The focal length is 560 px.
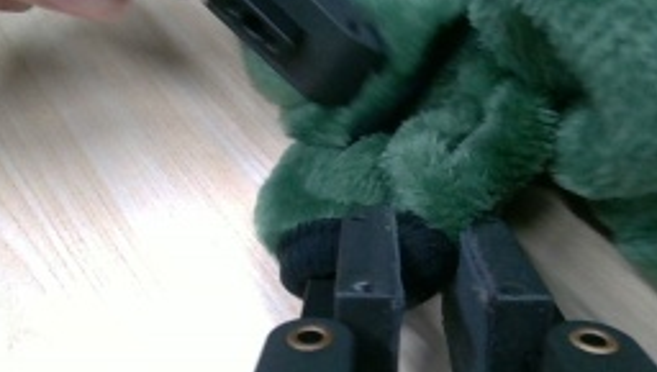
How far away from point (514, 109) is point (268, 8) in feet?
0.18

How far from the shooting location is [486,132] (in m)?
0.11

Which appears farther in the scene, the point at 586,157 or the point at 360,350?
the point at 586,157

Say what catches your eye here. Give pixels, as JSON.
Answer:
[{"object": "dark ribbed cuff", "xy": [404, 252]}]

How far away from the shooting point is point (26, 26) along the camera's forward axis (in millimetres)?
225

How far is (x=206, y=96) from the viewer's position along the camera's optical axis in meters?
0.18

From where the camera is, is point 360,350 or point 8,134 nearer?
point 360,350

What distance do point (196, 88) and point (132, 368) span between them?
0.290 ft

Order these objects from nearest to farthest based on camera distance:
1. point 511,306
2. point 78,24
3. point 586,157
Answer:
point 511,306 < point 586,157 < point 78,24

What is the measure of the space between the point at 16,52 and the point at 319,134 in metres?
0.15

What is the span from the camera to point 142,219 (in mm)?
154

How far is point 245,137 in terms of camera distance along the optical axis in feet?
0.53

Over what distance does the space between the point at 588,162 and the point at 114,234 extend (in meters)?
0.12

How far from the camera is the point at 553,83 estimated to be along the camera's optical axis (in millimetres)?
104

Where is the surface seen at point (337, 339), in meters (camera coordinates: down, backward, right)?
(0.019, -0.066, 0.001)

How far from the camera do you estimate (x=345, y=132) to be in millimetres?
127

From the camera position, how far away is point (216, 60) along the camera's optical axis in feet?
0.61

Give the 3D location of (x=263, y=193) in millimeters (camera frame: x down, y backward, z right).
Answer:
(2, -126, -14)
